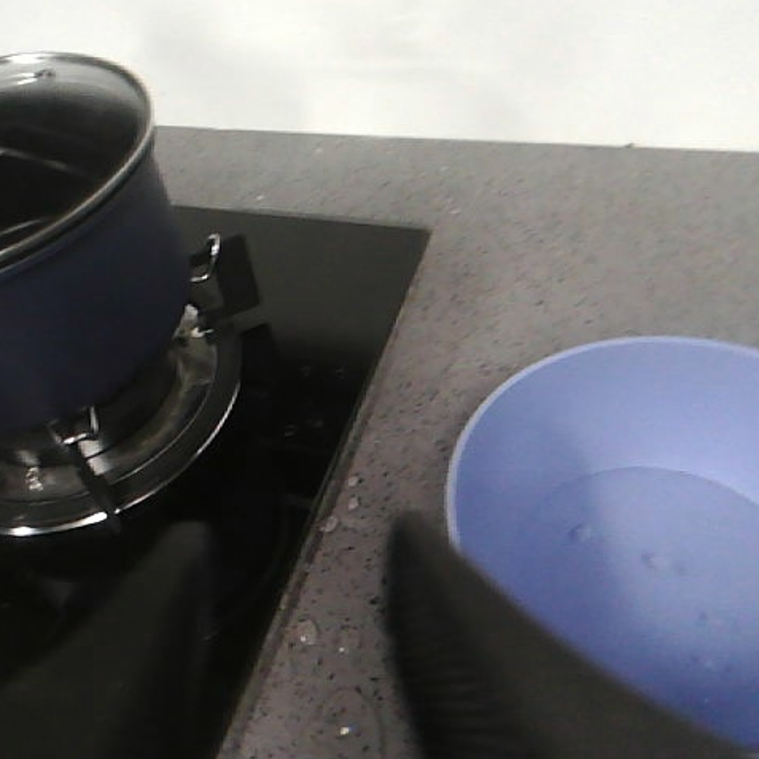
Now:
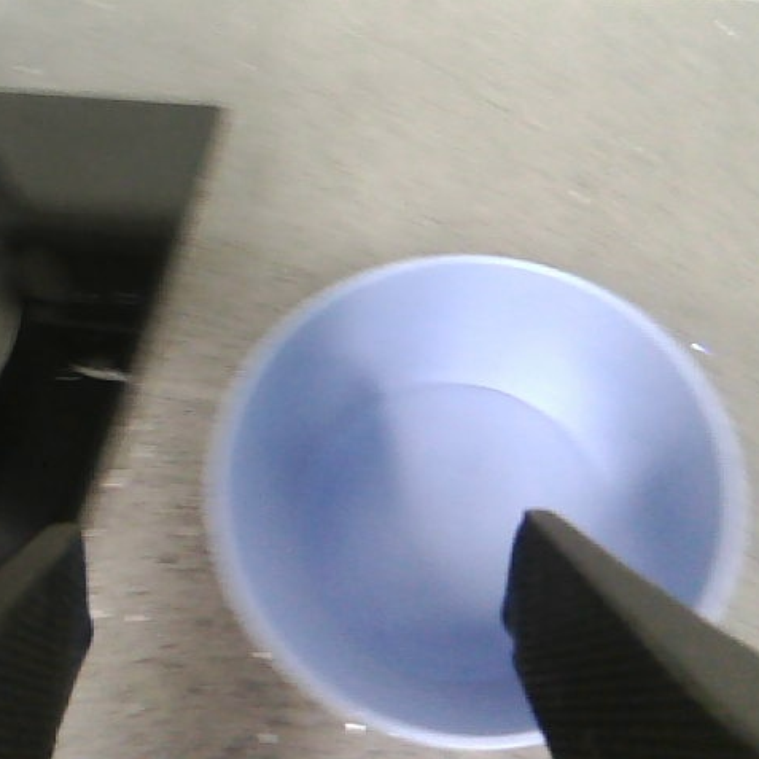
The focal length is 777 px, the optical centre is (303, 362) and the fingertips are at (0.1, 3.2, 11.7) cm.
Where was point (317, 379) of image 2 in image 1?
[520, 453]
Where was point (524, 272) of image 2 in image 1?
[716, 352]
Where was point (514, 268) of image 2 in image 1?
[706, 347]
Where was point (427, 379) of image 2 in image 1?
[629, 461]
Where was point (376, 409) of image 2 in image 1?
[579, 488]
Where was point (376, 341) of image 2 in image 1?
[574, 418]
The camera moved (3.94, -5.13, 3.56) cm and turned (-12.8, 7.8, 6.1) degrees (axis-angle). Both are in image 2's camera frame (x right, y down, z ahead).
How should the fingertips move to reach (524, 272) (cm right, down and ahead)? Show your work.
Match in image 1: (716, 352)
Lens distortion: small
Without the rotation = (716, 352) rotated by (12.8, -7.8, -6.1) degrees = (587, 143)
Disparity in y = 143 - 272 = -129 px
Pixels from centre = 143 - 362 = -219 px
Depth = (focal length * move down - pixels from centre * move ahead) / disparity = (777 * (-5.13) - (-219) * 3.56) / (-129) = (-3986.01 - (-779.64)) / (-129) = -3206.37 / (-129) = 24.9 cm
Right of the camera = (x - centre x) * depth / focal length = (524 - 303) * 24.9 / 777 = 7.1 cm
Down from the camera = (y - centre y) * depth / focal length = (272 - 362) * 24.9 / 777 = -2.9 cm
Offset = (right, down, depth) - fingertips = (7.1, -2.9, 24.9) - (0.1, 3.2, 11.7) = (7.0, -6.1, 13.2) cm
Between the fingers? no
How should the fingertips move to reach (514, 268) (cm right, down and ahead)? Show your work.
Match in image 1: (706, 347)
Lens distortion: small
Without the rotation = (706, 347) rotated by (12.8, -7.8, -6.1) degrees = (578, 139)
Disparity in y = 139 - 268 = -129 px
Pixels from centre = 139 - 362 = -223 px
Depth = (focal length * move down - pixels from centre * move ahead) / disparity = (777 * (-5.13) - (-223) * 3.56) / (-129) = (-3986.01 - (-793.88)) / (-129) = -3192.13 / (-129) = 24.7 cm
Right of the camera = (x - centre x) * depth / focal length = (514 - 303) * 24.7 / 777 = 6.7 cm
Down from the camera = (y - centre y) * depth / focal length = (268 - 362) * 24.7 / 777 = -3.0 cm
Offset = (right, down, depth) - fingertips = (6.7, -3.0, 24.7) - (0.1, 3.2, 11.7) = (6.6, -6.2, 13.0) cm
Between the fingers? no
